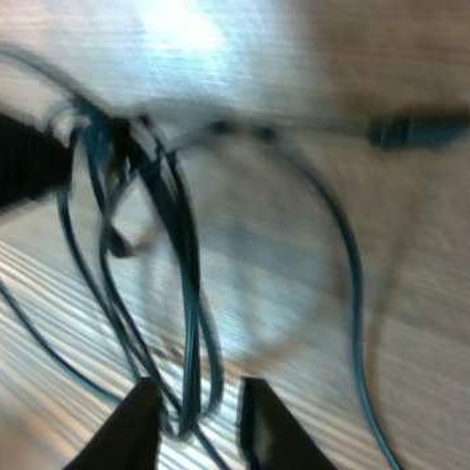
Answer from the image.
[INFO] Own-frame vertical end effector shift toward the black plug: Up.
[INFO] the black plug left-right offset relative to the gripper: Right by 7 cm.
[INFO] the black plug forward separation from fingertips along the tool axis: 6 cm.
